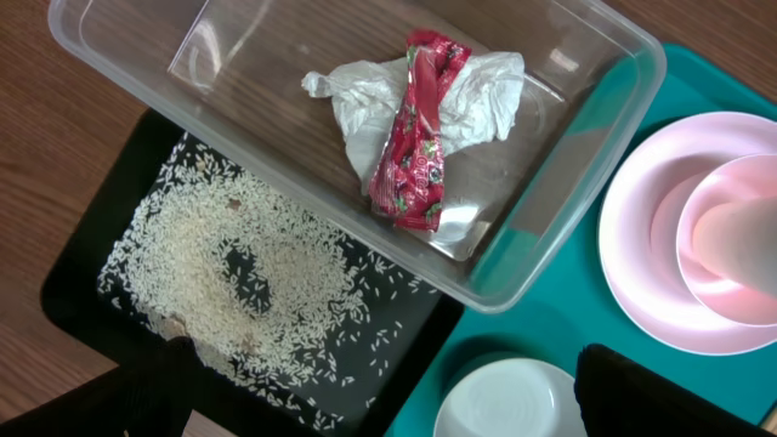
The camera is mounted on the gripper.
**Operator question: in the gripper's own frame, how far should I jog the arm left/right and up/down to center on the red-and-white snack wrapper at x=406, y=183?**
1.1 centimeters right, 2.4 centimeters down

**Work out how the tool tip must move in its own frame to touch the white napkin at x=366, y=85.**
1.6 centimeters left, 3.7 centimeters up, 20.3 centimeters forward

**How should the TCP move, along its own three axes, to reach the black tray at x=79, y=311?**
24.9 centimeters left, 13.2 centimeters down, 17.7 centimeters forward

